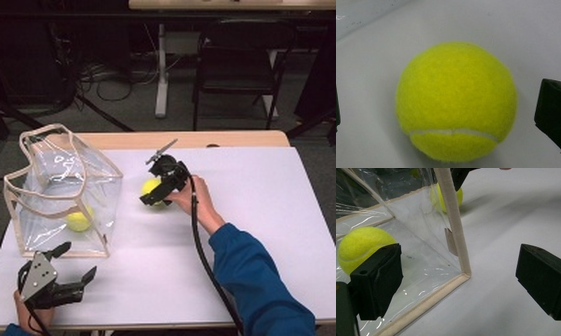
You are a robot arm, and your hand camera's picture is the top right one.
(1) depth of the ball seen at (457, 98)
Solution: 8.8 cm
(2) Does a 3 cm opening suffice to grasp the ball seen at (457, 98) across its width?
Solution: No
